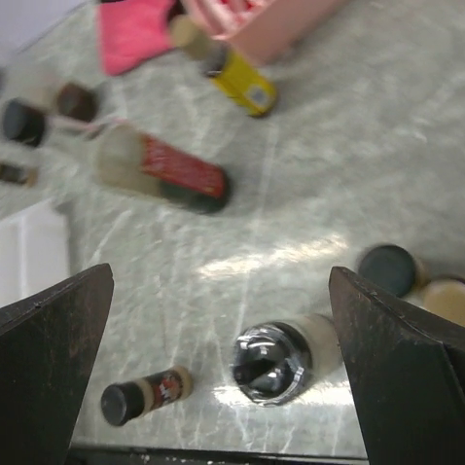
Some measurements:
Can you estimate how wide the small yellow bottle at 228,70 actually is in centimetres? Roughly is fine.
Answer: Around 3 cm.
Order the small yellow bottle at 228,70 and the silver-lidded jar at 279,355 by distance to the camera: which is closest?
Answer: The silver-lidded jar.
